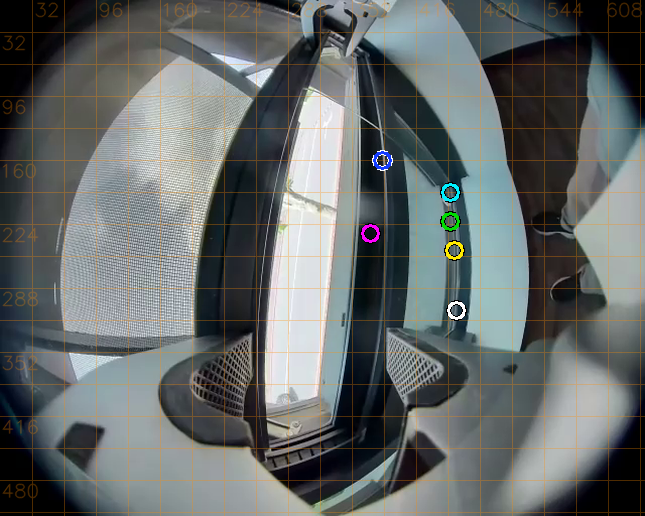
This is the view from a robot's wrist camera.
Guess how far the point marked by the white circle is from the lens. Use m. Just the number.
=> 0.641
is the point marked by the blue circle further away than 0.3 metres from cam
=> No.
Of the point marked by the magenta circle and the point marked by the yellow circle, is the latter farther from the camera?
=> Yes.
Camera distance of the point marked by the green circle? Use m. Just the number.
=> 0.713
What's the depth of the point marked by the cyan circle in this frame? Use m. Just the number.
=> 0.718
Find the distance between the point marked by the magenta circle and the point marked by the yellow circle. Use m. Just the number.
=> 0.861
